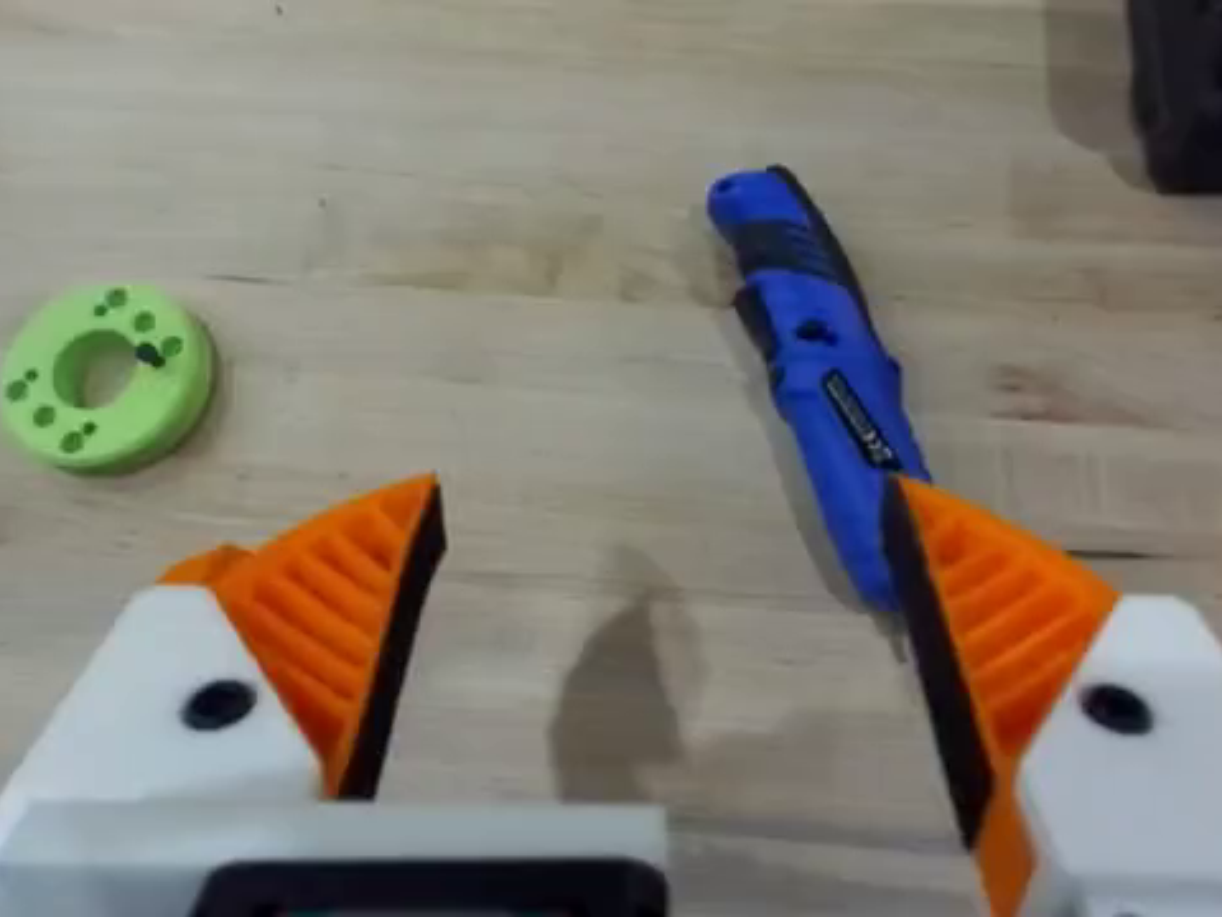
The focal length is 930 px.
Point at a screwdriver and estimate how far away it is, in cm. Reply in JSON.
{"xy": [823, 370], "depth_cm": 38.1}
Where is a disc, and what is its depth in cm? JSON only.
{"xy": [103, 378], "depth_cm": 43.0}
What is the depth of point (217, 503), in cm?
41.4
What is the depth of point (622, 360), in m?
0.430
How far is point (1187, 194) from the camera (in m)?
0.447
